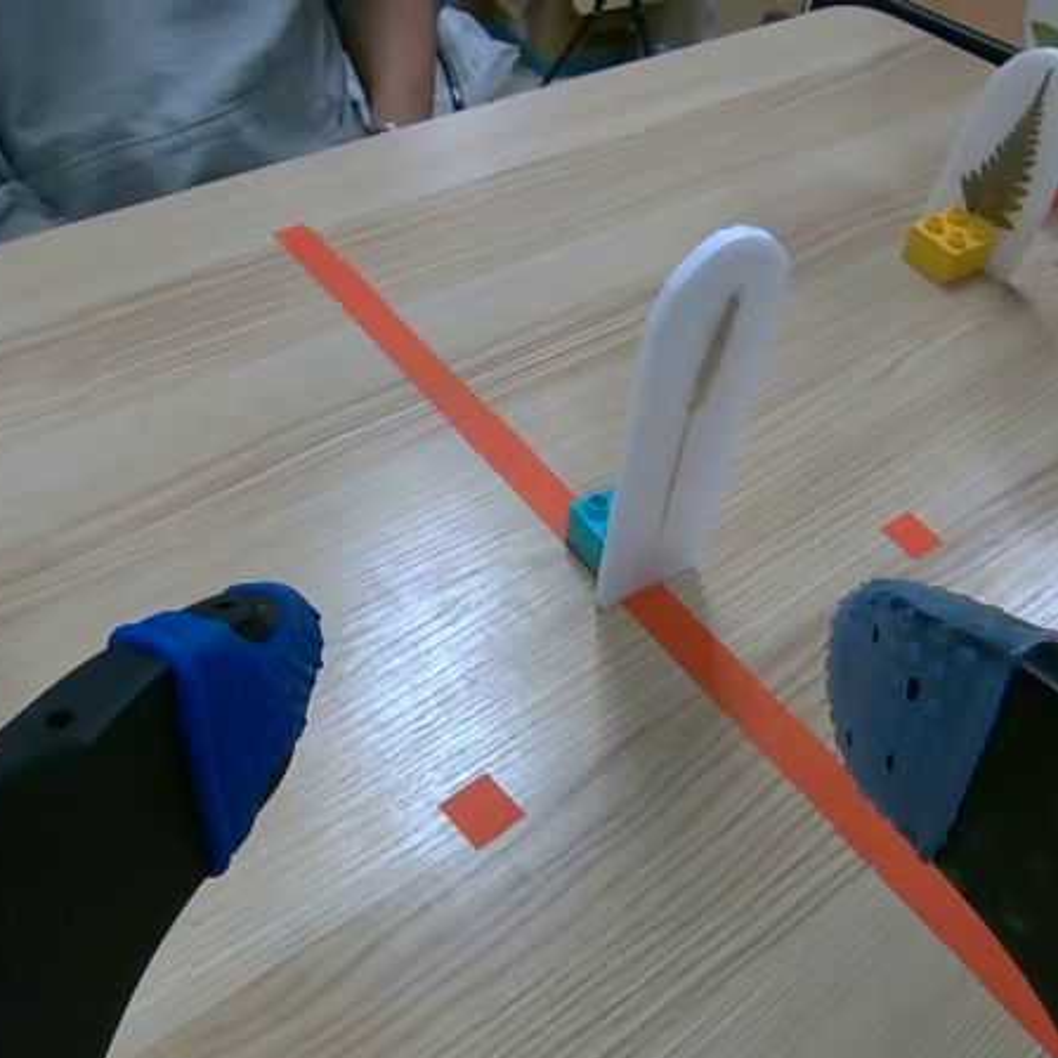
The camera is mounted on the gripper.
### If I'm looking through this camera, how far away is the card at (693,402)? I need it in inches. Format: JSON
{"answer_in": 11.3}

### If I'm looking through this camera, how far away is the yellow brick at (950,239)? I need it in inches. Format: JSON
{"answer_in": 19.2}

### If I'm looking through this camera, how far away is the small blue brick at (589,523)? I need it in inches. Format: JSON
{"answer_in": 13.9}

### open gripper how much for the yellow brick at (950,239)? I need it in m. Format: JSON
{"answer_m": 0.044}

